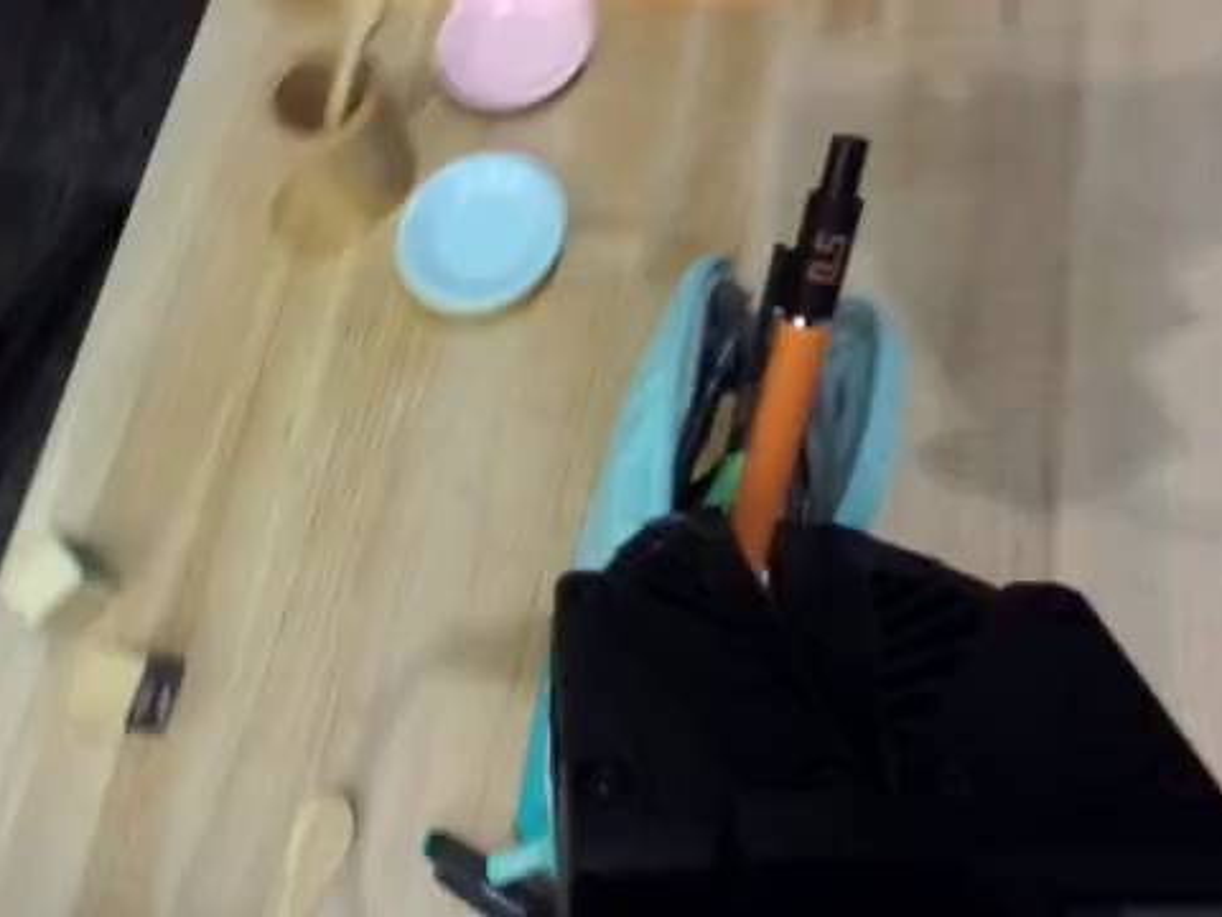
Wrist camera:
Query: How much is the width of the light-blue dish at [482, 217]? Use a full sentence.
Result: The true width of the light-blue dish at [482, 217] is 3.1 in.
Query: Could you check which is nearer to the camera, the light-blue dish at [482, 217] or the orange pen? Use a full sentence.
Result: From the camera's viewpoint, the closer of the light-blue dish at [482, 217] and the orange pen is the orange pen.
